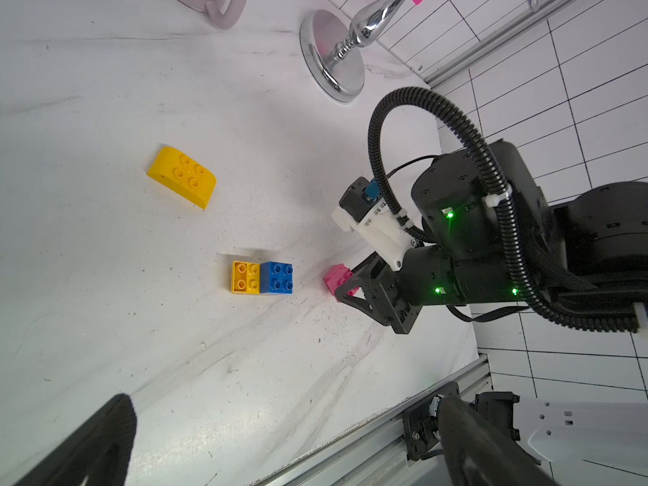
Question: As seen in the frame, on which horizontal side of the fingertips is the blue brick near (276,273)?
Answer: left

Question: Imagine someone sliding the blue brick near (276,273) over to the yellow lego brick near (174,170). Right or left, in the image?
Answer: left

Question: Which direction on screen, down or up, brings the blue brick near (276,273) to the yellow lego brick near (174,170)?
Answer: up

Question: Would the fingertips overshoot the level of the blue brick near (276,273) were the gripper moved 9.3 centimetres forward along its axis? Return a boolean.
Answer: False

